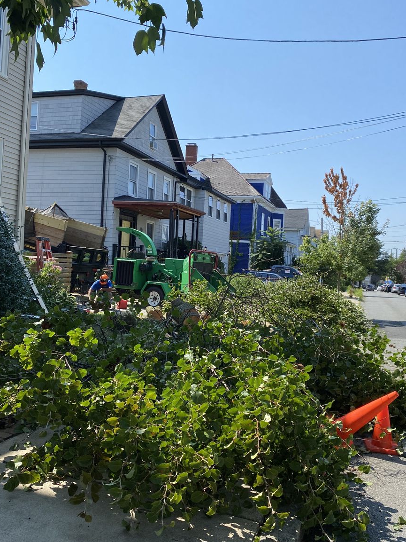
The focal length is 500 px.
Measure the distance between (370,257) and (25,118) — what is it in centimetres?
1437

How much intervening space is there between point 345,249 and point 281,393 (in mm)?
16277

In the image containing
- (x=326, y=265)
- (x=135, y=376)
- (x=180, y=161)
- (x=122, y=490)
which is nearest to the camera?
(x=122, y=490)

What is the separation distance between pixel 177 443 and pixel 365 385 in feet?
9.34

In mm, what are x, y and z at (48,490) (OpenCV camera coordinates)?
(-939, 1329, 3061)

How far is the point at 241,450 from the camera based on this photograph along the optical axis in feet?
9.34

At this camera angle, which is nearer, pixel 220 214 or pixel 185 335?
pixel 185 335

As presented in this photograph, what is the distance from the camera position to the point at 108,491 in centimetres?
275

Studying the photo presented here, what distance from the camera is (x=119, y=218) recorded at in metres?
19.8

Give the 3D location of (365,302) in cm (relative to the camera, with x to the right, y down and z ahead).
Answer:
(1014, 193, 3103)

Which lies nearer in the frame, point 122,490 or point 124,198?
point 122,490

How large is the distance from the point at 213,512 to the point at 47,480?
1.18m

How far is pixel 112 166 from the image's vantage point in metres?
19.3

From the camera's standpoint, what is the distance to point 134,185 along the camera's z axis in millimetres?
21208

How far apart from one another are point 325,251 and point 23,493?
1544cm

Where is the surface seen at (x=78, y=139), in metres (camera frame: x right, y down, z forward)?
(-4.84, -5.07, 19.09)

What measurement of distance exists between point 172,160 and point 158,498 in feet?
77.4

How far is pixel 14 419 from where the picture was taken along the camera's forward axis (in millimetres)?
4059

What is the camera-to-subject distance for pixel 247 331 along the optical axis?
4740 millimetres

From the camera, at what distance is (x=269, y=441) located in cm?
280

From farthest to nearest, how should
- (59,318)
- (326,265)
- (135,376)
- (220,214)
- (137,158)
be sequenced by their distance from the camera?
(220,214), (137,158), (326,265), (59,318), (135,376)

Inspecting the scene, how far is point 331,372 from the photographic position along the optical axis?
16.7 ft
